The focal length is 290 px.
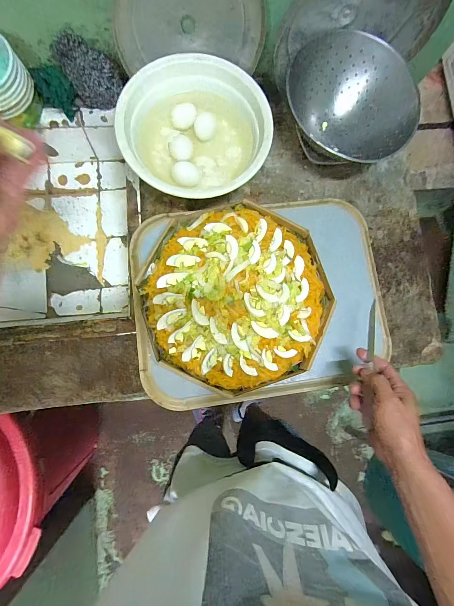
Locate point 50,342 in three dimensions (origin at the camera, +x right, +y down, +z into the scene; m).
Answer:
(-0.305, 0.068, 0.505)

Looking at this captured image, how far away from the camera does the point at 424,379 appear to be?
4.582ft

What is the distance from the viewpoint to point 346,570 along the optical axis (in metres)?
0.267

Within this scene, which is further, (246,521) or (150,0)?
(150,0)

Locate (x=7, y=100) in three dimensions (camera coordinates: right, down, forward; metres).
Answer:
(-0.373, -0.343, 0.498)

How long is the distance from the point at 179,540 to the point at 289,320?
0.316 meters

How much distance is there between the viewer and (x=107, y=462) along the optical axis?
48.01 inches

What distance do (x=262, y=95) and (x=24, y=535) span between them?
1000 millimetres

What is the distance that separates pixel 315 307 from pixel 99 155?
56.8cm

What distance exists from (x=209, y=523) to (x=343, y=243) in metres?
0.493

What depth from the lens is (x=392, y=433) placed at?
0.357 m

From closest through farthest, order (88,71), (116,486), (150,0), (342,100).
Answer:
1. (150,0)
2. (88,71)
3. (342,100)
4. (116,486)

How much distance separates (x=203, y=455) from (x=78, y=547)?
961mm

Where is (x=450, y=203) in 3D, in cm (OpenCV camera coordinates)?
(104.2, -46.2, 136.3)

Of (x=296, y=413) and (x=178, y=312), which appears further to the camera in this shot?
(x=296, y=413)

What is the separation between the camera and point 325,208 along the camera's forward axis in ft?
1.851

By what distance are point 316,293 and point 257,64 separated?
425 millimetres

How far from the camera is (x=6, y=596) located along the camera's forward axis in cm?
64.6

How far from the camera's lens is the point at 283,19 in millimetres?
470

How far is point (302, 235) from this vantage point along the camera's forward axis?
51.4cm

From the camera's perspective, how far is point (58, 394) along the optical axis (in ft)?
1.631

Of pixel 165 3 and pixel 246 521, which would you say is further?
pixel 165 3

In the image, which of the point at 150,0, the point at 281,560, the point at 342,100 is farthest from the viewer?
the point at 342,100
